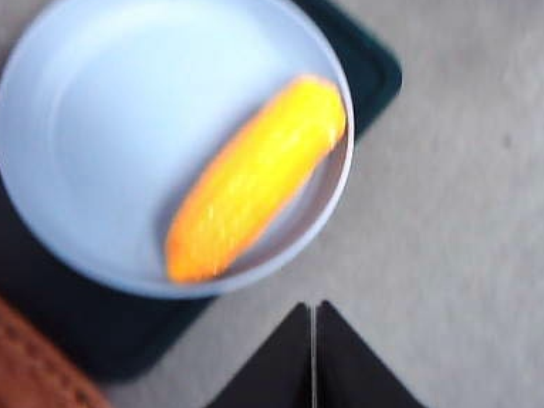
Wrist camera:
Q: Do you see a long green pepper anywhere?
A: no
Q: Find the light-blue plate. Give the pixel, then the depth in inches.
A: (121, 94), 16.0 in
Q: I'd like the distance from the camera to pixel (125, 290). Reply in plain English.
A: I'd estimate 14.6 in.
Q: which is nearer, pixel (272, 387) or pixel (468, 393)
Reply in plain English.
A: Pixel (272, 387) is nearer the lens.
